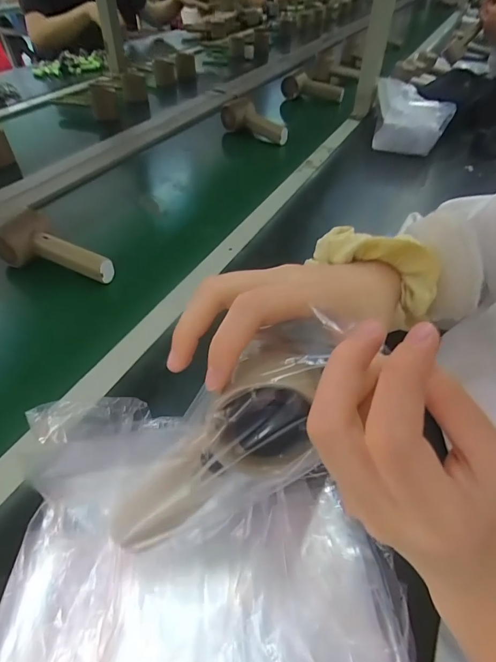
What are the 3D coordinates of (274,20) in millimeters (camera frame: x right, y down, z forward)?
(130, -1514, 1819)

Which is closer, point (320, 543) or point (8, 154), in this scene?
point (320, 543)

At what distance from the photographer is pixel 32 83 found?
1183 millimetres

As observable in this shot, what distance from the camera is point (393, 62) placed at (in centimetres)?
140.0

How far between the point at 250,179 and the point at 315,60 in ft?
2.583

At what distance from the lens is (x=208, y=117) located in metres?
0.879

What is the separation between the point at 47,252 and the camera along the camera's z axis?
459 millimetres

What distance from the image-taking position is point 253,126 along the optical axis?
2.623 feet

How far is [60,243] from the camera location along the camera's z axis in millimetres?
455

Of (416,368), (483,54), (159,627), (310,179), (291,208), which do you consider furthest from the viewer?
(483,54)

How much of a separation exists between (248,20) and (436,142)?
60.09 inches

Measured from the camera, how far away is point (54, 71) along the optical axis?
121.2cm

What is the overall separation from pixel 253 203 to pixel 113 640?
962 mm

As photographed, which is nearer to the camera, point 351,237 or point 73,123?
point 351,237

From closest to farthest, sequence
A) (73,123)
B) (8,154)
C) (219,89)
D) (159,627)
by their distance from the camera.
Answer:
(159,627) < (8,154) < (73,123) < (219,89)

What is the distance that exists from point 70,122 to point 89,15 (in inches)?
20.00

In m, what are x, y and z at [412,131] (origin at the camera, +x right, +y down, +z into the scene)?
(0.319, -0.386, 0.723)

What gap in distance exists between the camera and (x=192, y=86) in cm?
123.6

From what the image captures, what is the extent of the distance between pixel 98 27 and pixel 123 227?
986 mm

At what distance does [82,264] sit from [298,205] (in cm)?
33.3

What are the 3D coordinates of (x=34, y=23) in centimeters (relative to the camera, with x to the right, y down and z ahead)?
(-75.4, -108.3, 131.2)

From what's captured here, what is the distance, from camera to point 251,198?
39.89 inches
